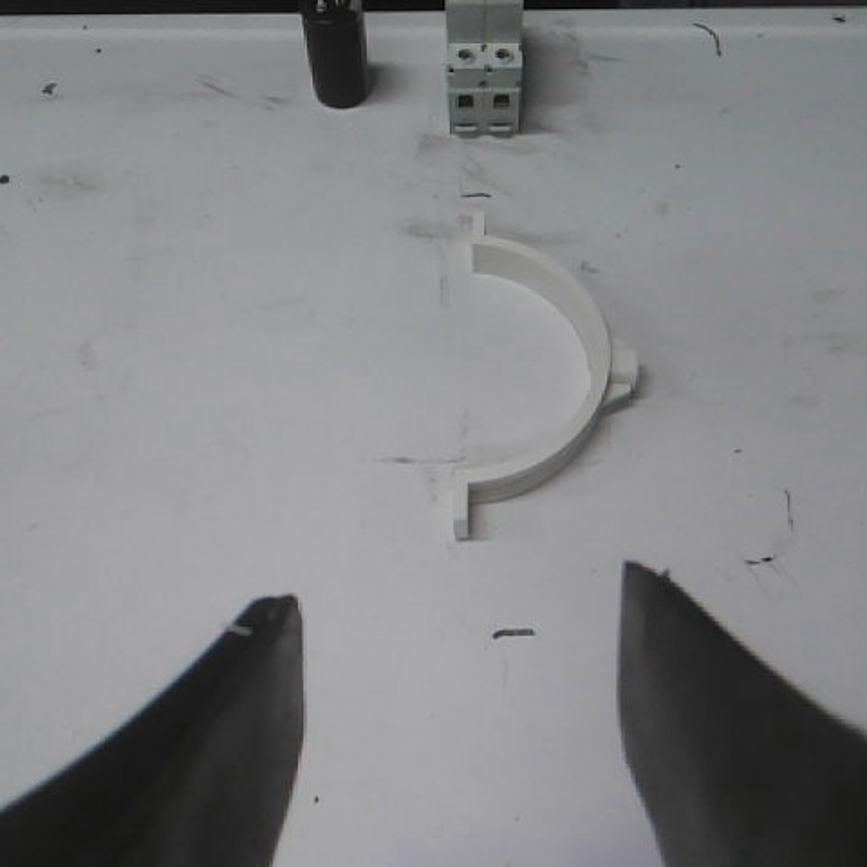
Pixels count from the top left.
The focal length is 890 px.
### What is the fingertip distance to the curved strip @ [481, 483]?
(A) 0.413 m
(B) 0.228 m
(B)

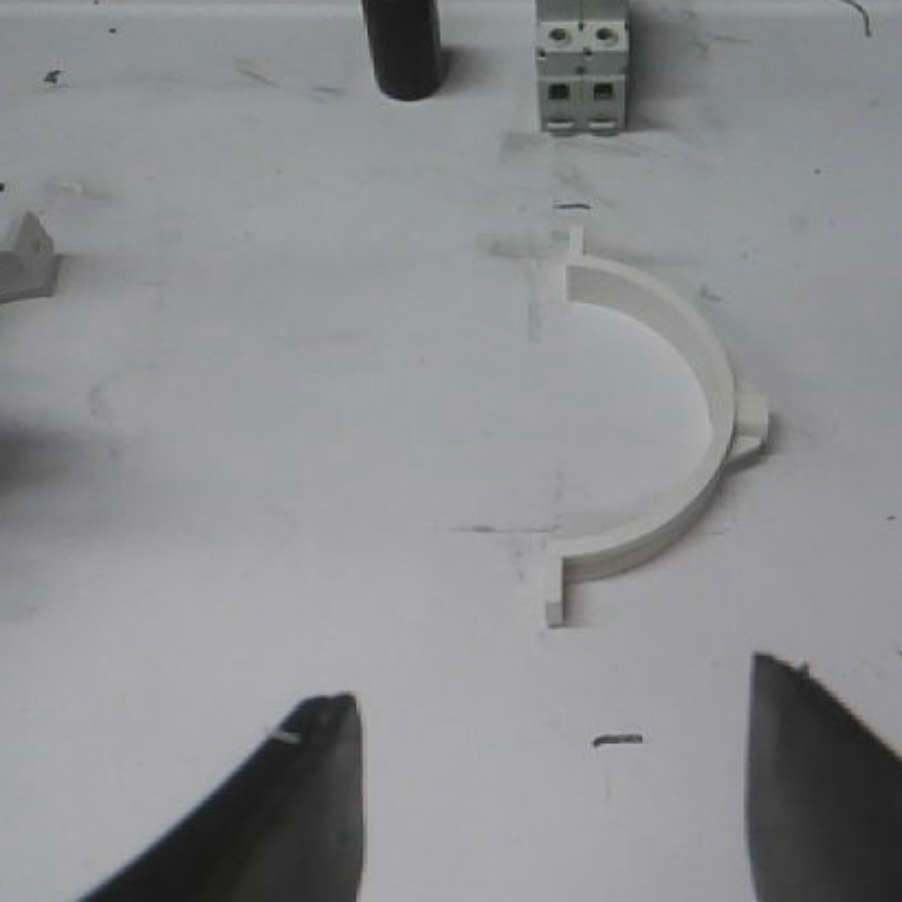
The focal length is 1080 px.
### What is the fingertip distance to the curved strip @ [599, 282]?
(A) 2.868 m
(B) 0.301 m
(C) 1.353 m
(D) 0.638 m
(B)

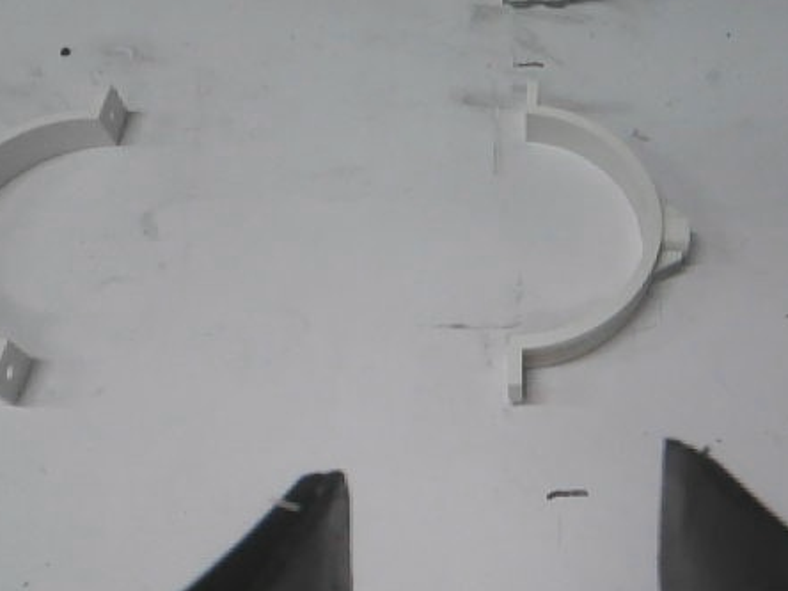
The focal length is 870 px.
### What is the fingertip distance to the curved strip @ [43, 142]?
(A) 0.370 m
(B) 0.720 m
(A)

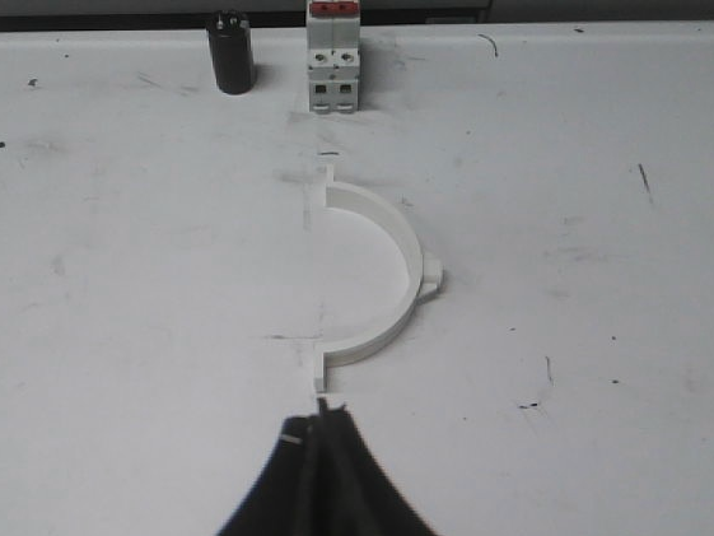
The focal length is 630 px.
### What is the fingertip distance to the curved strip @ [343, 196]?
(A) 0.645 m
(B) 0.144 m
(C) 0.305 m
(C)

